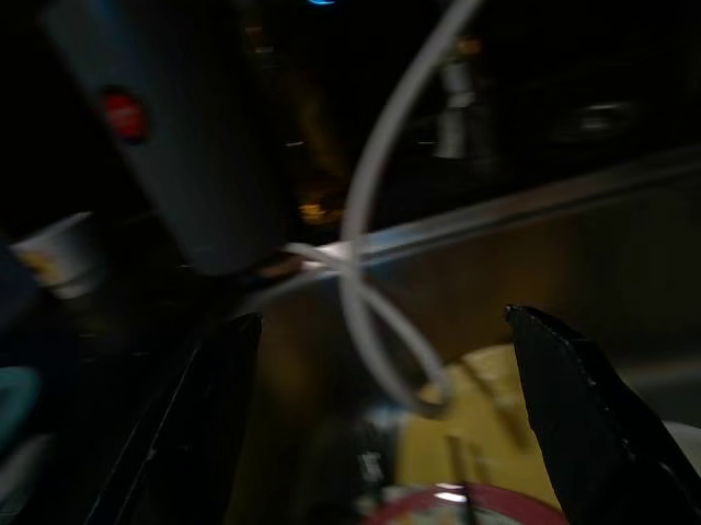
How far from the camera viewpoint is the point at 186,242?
0.408 m

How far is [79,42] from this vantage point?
332 mm

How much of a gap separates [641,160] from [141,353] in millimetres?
416

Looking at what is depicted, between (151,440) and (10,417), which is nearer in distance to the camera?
(151,440)

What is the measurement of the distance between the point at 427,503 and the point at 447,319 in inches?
6.02

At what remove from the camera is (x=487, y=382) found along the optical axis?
40.7cm

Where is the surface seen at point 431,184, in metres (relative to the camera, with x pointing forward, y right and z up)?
(0.430, 0.079, 0.070)

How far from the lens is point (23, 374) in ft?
1.049

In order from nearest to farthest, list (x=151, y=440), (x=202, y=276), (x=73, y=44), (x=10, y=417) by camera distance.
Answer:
(x=151, y=440)
(x=10, y=417)
(x=73, y=44)
(x=202, y=276)

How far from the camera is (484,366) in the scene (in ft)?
1.353

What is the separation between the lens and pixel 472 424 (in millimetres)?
388

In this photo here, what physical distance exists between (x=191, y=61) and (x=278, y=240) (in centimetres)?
16.5

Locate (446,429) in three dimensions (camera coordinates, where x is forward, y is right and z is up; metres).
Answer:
(0.398, 0.088, -0.157)

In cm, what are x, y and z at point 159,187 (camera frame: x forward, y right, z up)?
(38.3, -16.5, 6.0)

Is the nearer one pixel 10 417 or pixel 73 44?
pixel 10 417

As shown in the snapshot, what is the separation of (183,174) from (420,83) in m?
0.209

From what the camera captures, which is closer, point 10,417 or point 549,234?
point 10,417

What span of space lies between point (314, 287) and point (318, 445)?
16.1 cm

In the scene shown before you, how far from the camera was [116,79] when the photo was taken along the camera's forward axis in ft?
1.100

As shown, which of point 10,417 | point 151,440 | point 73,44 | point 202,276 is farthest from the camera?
point 202,276

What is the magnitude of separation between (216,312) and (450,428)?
0.236 meters

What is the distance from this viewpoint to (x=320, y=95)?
40.3cm

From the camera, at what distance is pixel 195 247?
406 millimetres
